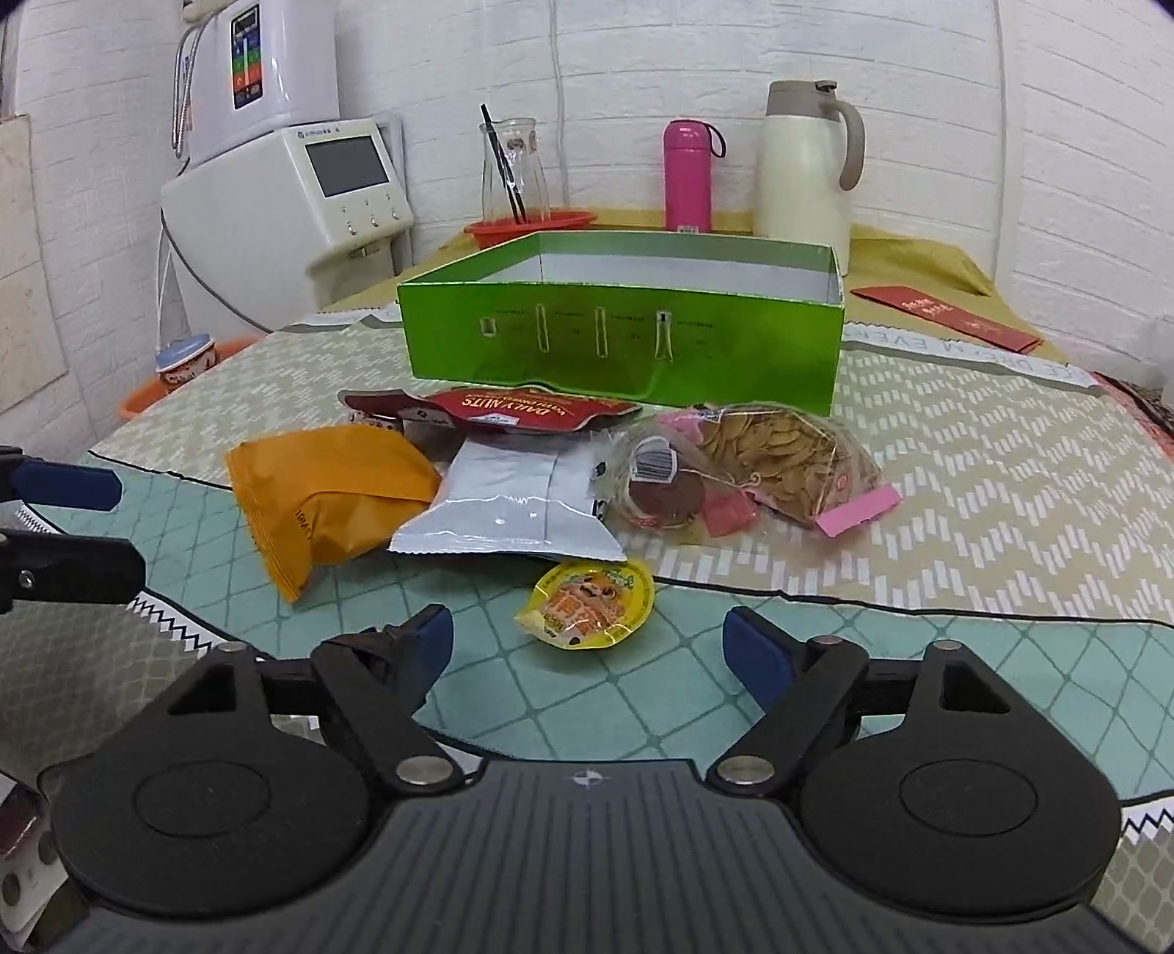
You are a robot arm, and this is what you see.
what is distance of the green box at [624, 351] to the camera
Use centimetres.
30.0 centimetres.

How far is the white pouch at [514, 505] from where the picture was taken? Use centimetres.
18.9 centimetres.

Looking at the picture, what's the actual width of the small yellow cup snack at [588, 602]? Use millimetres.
40 millimetres.

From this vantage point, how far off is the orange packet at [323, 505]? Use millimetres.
181 millimetres.

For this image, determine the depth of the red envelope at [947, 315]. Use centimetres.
47.2 centimetres.

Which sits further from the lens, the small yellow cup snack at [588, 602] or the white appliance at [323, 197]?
The white appliance.

